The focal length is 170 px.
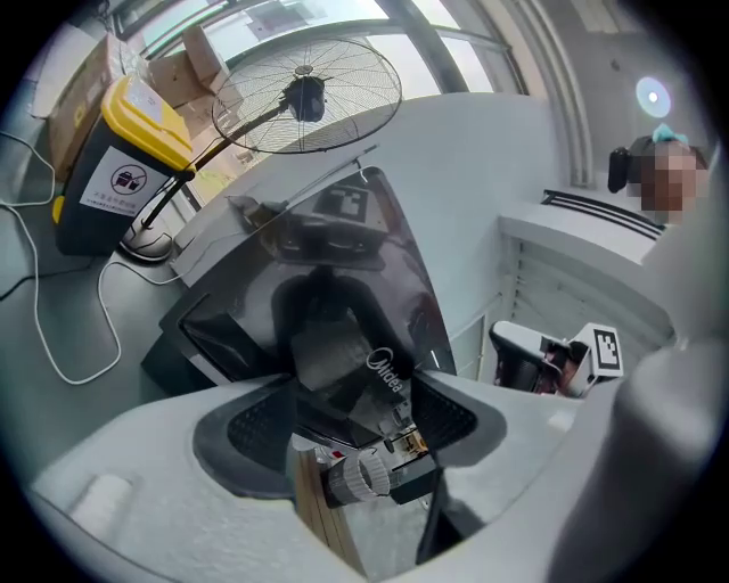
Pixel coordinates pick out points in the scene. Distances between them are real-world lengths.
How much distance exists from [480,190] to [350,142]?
1184 millimetres

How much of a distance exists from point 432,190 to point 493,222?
874mm

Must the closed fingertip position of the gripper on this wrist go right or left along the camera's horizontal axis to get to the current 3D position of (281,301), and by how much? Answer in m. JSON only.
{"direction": "left", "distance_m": 0.035}

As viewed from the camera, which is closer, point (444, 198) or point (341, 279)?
point (341, 279)

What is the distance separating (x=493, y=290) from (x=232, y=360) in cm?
256.3

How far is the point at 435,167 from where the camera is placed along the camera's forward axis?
3.401 ft

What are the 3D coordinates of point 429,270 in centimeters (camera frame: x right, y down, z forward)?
(59.1, -15.3, 141.9)

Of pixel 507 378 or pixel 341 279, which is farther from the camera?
pixel 507 378

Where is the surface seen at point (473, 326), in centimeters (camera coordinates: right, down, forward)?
(173.4, 59.2, 236.3)

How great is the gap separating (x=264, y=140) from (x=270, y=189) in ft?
1.313

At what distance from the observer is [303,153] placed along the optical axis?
75.8 centimetres

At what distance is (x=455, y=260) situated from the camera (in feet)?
4.794

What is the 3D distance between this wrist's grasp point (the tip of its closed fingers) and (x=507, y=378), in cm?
20.4

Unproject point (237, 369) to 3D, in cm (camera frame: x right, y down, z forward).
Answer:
(-5.2, 3.5, 6.0)

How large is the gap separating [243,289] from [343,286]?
0.034 meters

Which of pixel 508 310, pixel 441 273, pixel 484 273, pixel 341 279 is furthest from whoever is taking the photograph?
pixel 508 310

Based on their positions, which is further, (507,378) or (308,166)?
(308,166)

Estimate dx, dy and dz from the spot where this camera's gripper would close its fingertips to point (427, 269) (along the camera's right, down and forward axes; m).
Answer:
(0.558, -0.215, 1.299)

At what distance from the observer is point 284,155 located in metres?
0.753

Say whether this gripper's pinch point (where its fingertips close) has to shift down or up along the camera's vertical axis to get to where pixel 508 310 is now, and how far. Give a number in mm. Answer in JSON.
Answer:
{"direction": "down", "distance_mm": 280}

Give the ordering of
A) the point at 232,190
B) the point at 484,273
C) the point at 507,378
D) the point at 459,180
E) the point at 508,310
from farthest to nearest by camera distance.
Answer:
the point at 508,310 → the point at 484,273 → the point at 459,180 → the point at 232,190 → the point at 507,378

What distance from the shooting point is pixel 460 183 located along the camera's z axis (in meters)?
1.142

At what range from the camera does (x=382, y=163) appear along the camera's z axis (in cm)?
93.7

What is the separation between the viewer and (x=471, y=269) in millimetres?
1587

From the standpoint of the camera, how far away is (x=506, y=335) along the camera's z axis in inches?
6.82

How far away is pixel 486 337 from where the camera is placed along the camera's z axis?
8.707 ft

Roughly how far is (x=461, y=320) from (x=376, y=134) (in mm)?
2076
